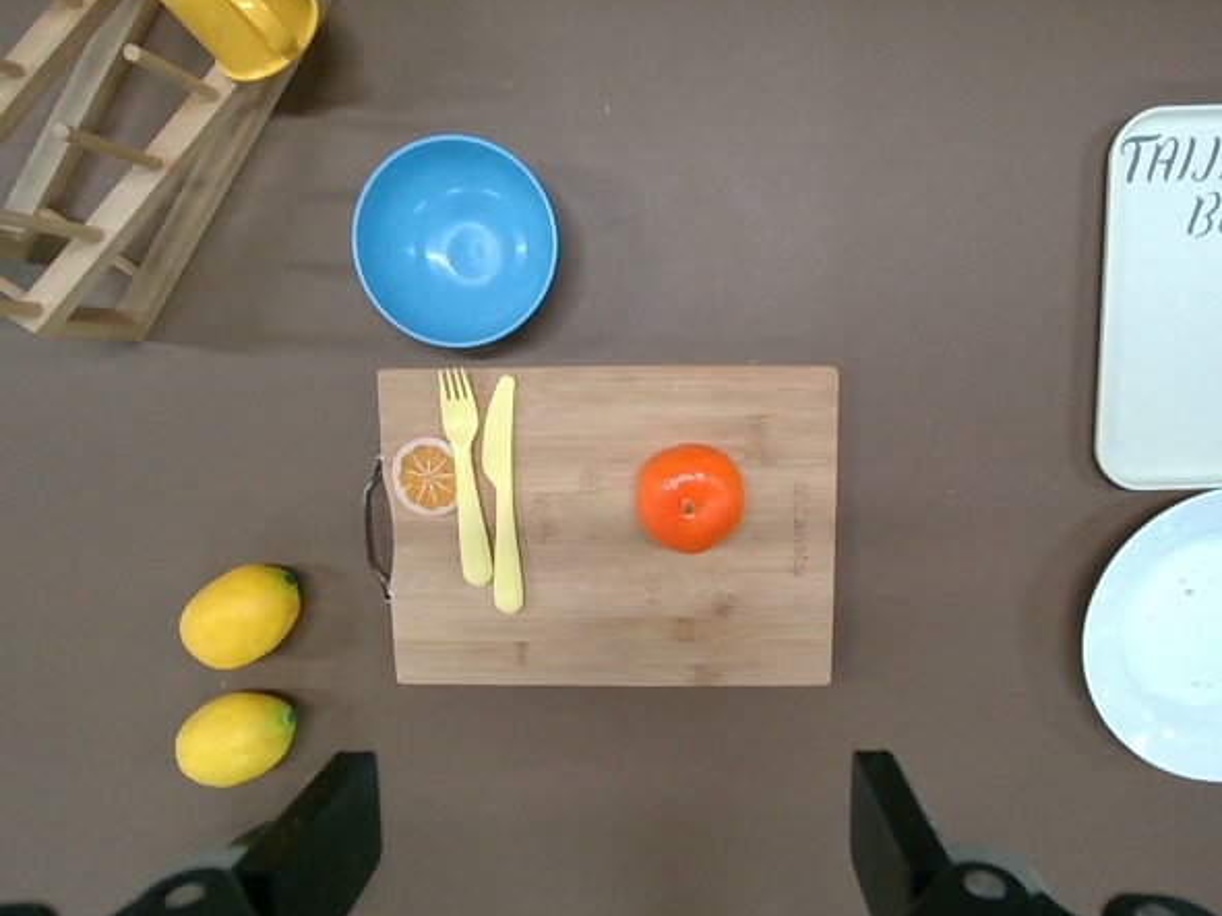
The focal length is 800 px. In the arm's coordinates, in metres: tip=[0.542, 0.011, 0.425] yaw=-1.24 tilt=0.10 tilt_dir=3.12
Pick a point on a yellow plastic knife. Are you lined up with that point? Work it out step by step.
Yellow plastic knife: pixel (499, 431)
Where the gripper would land: (671, 459)
Error right in the image ≈ -0.124 m
Error up in the image ≈ 0.016 m
Image right, in the arm's axes = (cos(yaw), sin(yaw)) = (cos(-1.24), sin(-1.24)) = (0.325, -0.946)
Image up, in the arm's axes = (-sin(yaw), cos(yaw)) = (0.946, 0.325)
Move = error right × image right + error up × image up = -0.124 × (0.325, -0.946) + 0.016 × (0.946, 0.325) = (-0.025, 0.123) m
Target = tip + move = (0.542, 0.011) + (-0.025, 0.123) = (0.517, 0.134) m
Length of the move = √((-0.025)² + 0.123²) = 0.126 m
Lined up (within 0.02 m)? 0.126 ≥ 0.02, so no
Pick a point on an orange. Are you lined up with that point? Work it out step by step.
Orange: pixel (691, 486)
Where the gripper would land: (671, 459)
Error right in the image ≈ 0.014 m
Error up in the image ≈ -0.015 m
Image right, in the arm's axes = (cos(yaw), sin(yaw)) = (cos(-1.24), sin(-1.24)) = (0.325, -0.946)
Image up, in the arm's axes = (-sin(yaw), cos(yaw)) = (0.946, 0.325)
Move = error right × image right + error up × image up = 0.014 × (0.325, -0.946) + (-0.015) × (0.946, 0.325) = (-0.010, -0.018) m
Target = tip + move = (0.542, 0.011) + (-0.010, -0.018) = (0.532, -0.007) m
Length of the move = √((-0.010)² + (-0.018)²) = 0.021 m
Lined up (within 0.02 m)? 0.021 ≥ 0.02, so no
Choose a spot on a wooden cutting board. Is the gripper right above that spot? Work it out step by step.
Wooden cutting board: pixel (623, 611)
Where the gripper would land: (671, 459)
Error right in the image ≈ -0.039 m
Error up in the image ≈ -0.120 m
Image right, in the arm's axes = (cos(yaw), sin(yaw)) = (cos(-1.24), sin(-1.24)) = (0.325, -0.946)
Image up, in the arm's axes = (-sin(yaw), cos(yaw)) = (0.946, 0.325)
Move = error right × image right + error up × image up = -0.039 × (0.325, -0.946) + (-0.120) × (0.946, 0.325) = (-0.126, -0.002) m
Target = tip + move = (0.542, 0.011) + (-0.126, -0.002) = (0.416, 0.009) m
Length of the move = √((-0.126)² + (-0.002)²) = 0.126 m
Lined up (within 0.02 m)? 0.126 ≥ 0.02, so no
